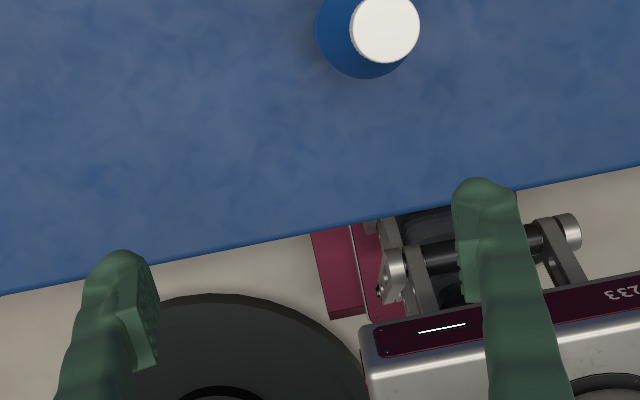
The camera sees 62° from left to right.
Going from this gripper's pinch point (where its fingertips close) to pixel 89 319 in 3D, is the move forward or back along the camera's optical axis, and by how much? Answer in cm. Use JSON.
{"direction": "back", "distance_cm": 3.7}

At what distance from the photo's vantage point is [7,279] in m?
0.515

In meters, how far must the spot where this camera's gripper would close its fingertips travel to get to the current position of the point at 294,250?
1.389

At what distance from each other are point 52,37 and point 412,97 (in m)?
0.314

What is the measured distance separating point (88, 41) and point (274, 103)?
16.5 centimetres

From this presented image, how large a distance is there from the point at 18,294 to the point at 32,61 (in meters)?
1.346

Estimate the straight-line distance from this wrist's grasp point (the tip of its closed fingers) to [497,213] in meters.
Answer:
0.062

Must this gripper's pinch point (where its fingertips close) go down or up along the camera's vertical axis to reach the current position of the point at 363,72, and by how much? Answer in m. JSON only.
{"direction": "up", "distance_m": 0.090}

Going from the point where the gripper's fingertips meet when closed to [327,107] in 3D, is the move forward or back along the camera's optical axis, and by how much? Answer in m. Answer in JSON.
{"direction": "forward", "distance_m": 0.302}

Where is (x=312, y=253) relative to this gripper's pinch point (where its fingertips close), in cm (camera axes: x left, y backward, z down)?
(1.6, -138.6, 14.2)

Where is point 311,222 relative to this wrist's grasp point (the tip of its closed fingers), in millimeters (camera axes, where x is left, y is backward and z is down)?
(2, -335, 6)

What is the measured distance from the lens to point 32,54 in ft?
1.485

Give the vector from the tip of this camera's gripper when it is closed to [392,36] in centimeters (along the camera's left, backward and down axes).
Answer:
(-3.9, -7.4, -9.2)

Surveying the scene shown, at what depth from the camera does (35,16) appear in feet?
1.455

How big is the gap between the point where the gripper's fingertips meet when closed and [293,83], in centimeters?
31.8

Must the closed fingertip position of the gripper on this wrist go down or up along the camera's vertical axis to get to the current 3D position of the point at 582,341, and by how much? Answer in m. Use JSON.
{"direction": "down", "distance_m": 0.100}

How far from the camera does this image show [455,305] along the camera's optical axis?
691 millimetres

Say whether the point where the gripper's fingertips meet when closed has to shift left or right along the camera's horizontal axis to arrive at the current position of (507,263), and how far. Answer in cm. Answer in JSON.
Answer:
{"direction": "right", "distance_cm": 4.8}

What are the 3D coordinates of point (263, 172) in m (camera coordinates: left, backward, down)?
(0.052, -0.491, -0.025)

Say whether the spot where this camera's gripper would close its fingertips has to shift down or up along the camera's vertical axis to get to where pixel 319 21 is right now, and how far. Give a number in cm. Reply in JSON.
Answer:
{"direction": "up", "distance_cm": 12.1}
